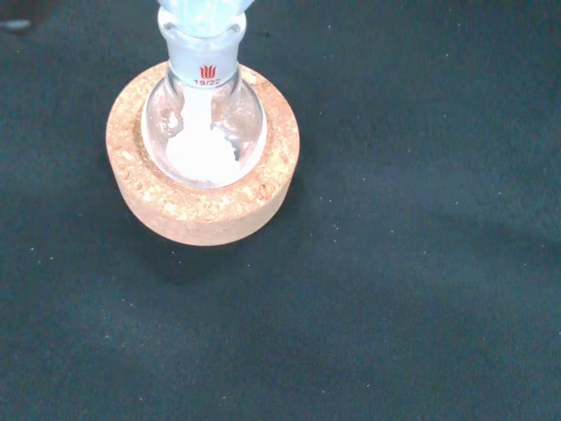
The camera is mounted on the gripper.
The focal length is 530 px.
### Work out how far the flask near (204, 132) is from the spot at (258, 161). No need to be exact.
About 3 centimetres.

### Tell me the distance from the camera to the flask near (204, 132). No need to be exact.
About 20 centimetres.

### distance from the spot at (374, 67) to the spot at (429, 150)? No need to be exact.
About 5 centimetres.

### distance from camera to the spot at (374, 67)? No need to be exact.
About 29 centimetres.

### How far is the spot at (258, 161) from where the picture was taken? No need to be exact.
About 22 centimetres.

